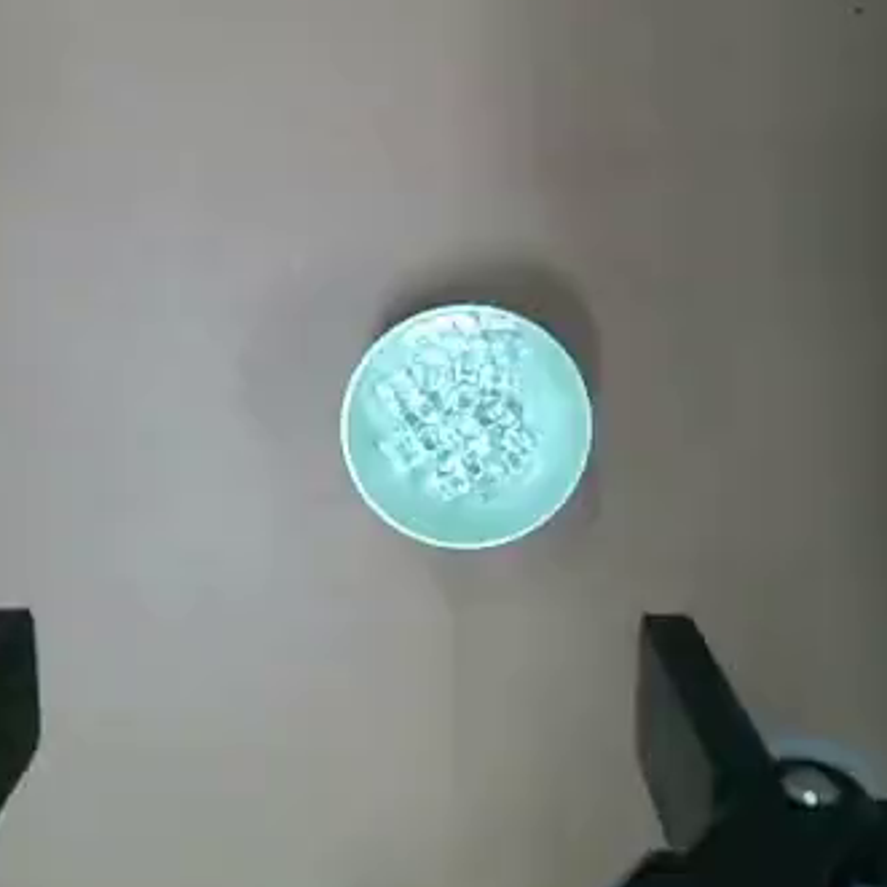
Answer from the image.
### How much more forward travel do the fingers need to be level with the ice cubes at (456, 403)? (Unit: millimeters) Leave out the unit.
434

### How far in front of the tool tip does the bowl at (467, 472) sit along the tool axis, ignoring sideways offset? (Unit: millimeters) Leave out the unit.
433

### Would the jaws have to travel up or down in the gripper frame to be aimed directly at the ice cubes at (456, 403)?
down

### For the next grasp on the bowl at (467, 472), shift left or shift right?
right

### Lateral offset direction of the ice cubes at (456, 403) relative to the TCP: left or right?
right

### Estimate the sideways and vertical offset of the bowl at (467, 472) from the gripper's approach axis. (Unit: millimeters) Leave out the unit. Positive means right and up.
41, -108

